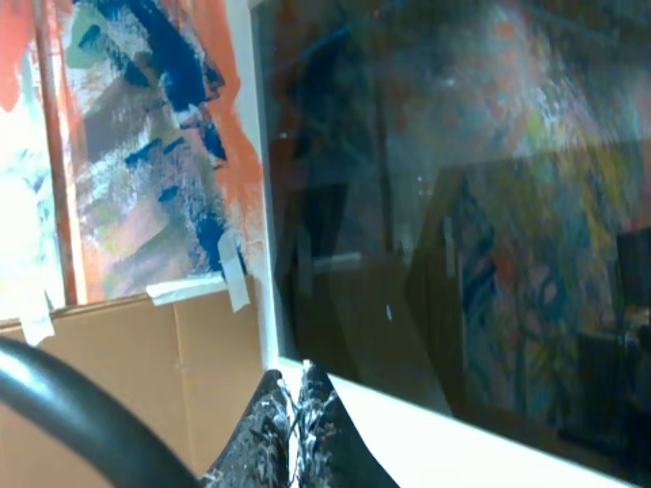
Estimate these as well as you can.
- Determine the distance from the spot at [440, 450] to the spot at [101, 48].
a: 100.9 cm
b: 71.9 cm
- a: 100.9 cm
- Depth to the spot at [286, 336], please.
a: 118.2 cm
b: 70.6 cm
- a: 118.2 cm
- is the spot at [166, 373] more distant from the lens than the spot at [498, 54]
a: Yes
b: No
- a: Yes
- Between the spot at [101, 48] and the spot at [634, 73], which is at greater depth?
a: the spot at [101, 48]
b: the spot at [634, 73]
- a: the spot at [101, 48]
